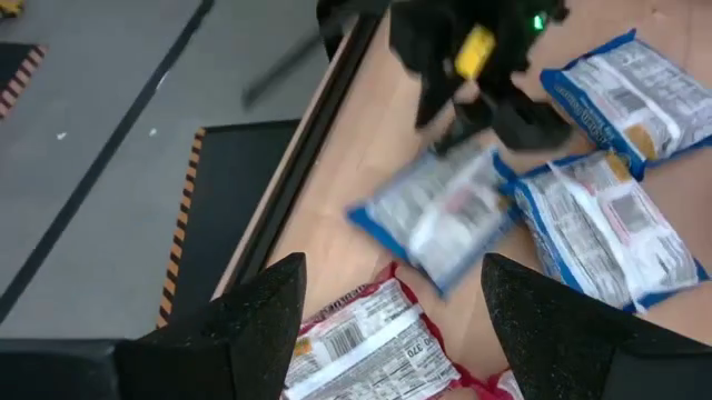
Right now, the blue packet @ <438, 217> is 221 mm from the gripper tips.
